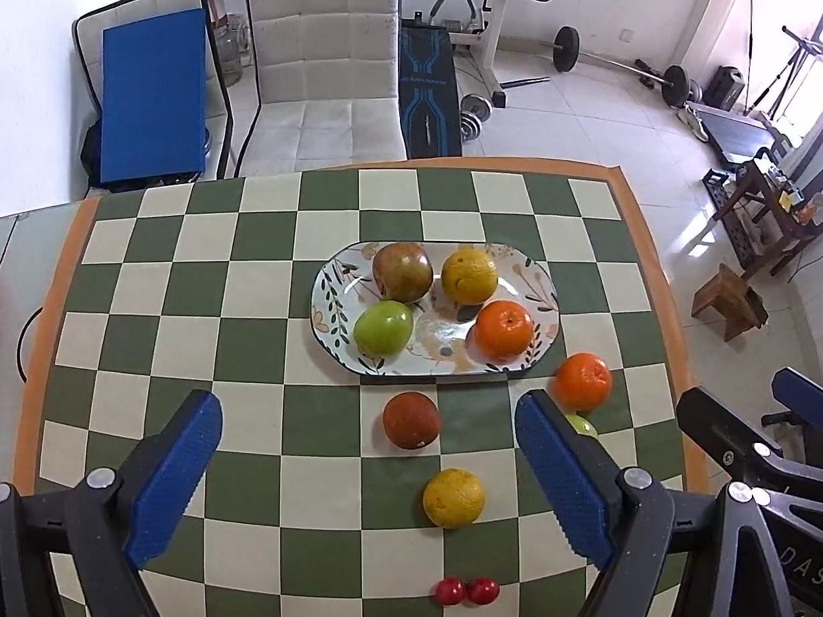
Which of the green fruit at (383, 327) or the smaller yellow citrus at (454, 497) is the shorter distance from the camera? The smaller yellow citrus
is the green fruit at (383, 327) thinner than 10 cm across Yes
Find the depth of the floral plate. 42.6 cm
